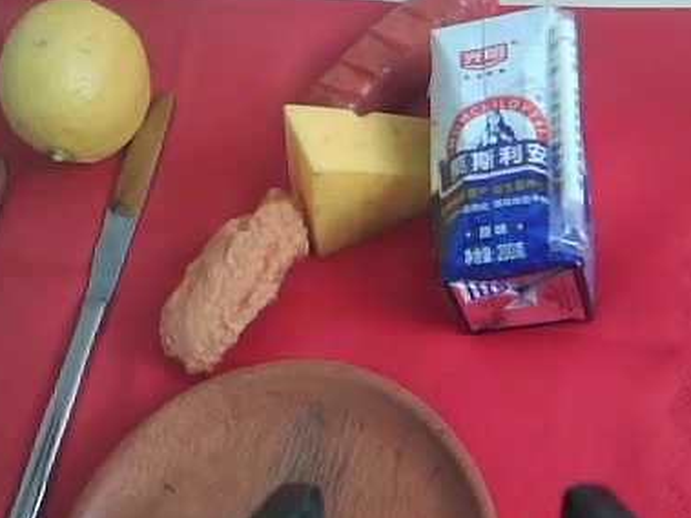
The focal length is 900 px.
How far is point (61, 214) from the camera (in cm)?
37.7
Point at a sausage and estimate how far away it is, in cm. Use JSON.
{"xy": [381, 70], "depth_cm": 34.1}
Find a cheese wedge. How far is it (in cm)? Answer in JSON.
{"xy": [358, 170], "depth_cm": 30.8}
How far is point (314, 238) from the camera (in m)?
0.33
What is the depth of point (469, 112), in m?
0.29
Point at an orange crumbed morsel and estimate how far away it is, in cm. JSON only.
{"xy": [232, 281], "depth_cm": 31.3}
